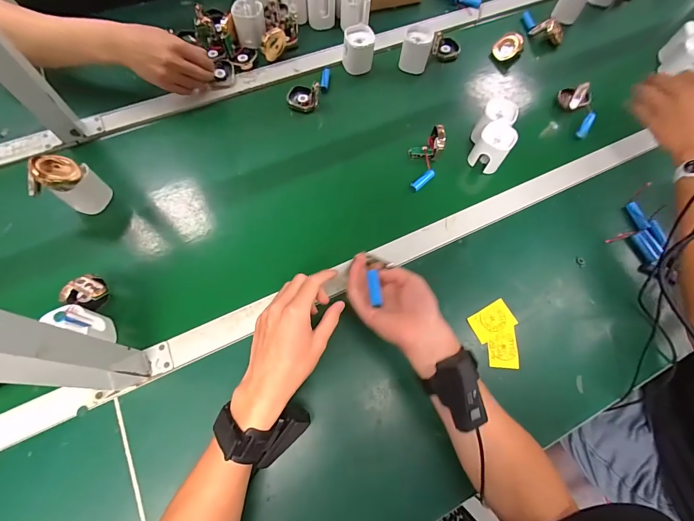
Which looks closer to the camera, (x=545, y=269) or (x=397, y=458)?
(x=397, y=458)

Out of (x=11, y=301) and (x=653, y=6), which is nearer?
(x=11, y=301)

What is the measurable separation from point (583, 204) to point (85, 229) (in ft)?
2.72

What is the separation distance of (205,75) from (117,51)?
0.13 m

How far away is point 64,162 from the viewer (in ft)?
1.57

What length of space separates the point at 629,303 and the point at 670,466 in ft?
0.93

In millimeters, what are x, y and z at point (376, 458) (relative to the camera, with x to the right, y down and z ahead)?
(41, 268, 456)

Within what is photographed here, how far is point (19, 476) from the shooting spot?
0.40 metres

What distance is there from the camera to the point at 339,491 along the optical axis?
0.44 metres

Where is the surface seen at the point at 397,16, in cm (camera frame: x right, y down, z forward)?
(11.9, -57.6, 79.5)

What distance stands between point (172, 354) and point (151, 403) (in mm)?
63

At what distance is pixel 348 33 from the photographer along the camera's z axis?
0.65 m

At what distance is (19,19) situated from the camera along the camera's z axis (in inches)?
18.81

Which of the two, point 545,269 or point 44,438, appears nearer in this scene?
point 44,438

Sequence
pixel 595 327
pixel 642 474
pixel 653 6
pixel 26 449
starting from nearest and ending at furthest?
pixel 26 449 < pixel 595 327 < pixel 642 474 < pixel 653 6

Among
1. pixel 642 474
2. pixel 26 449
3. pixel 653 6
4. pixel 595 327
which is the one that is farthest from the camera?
pixel 653 6

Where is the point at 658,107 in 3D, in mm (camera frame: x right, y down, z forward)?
(479, -236, 518)

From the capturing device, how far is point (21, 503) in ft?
1.31

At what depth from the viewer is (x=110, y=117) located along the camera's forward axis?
24.02 inches

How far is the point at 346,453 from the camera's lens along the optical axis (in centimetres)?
46.0

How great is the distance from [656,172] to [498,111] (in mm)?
288

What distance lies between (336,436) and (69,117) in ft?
2.16

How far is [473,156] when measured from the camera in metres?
0.60
